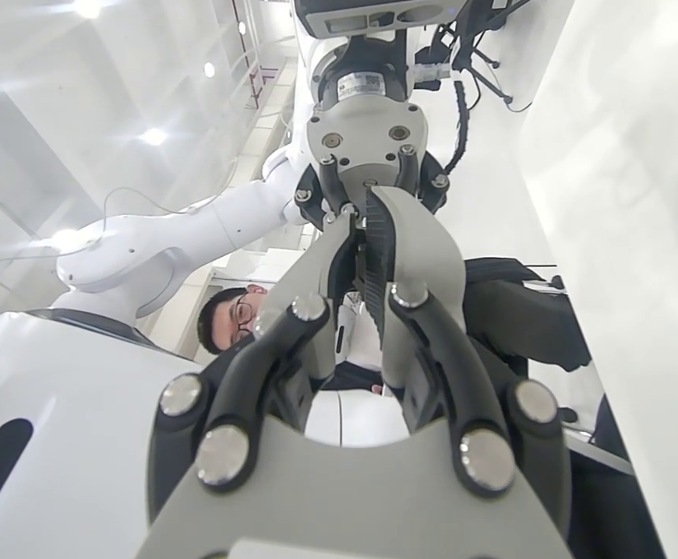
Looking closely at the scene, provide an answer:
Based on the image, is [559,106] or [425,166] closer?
[425,166]

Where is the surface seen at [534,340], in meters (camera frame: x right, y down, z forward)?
(0.409, 0.120, 0.736)

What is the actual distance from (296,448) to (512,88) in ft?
8.92

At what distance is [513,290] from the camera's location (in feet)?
2.67

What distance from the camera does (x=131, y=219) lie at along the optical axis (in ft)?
1.55

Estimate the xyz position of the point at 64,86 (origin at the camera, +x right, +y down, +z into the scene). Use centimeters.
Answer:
(-316.8, -224.1, 381.4)

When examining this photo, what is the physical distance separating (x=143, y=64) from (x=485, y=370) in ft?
19.38

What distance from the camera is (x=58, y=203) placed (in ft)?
14.29

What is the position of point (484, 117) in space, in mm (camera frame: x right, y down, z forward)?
(1250, -1384, 2682)

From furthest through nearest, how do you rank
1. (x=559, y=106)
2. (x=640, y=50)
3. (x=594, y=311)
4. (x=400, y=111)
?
(x=559, y=106) → (x=594, y=311) → (x=640, y=50) → (x=400, y=111)

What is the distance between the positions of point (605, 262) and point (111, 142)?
18.263ft

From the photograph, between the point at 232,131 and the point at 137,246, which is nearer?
the point at 137,246

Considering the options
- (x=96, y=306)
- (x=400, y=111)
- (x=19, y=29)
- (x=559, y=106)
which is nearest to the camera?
(x=400, y=111)

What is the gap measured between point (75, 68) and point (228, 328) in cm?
483.8

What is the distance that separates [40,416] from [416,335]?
14.74 inches

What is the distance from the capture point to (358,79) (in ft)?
0.61

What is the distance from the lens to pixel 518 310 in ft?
2.51

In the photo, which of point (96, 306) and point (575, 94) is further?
point (96, 306)

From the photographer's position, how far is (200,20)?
4.86 meters

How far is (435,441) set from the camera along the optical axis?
68mm

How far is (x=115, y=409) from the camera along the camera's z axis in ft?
1.18

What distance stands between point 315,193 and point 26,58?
202.60 inches

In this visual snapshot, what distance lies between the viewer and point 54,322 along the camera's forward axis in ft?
1.30
